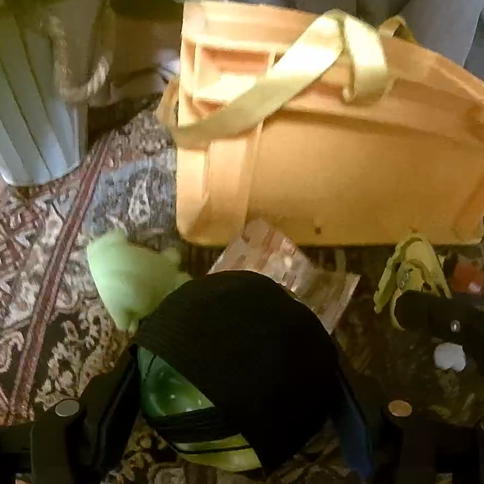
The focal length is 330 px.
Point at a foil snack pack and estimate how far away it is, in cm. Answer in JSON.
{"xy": [280, 265], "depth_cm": 18.9}
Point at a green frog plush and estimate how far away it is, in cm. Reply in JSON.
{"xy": [129, 270], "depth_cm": 16.1}
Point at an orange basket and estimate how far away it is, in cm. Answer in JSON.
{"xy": [340, 162], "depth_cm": 20.0}
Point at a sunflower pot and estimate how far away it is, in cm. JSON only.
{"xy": [26, 108], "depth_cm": 20.0}
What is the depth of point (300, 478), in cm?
14.3
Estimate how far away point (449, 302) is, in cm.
11.9
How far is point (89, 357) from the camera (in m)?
0.173
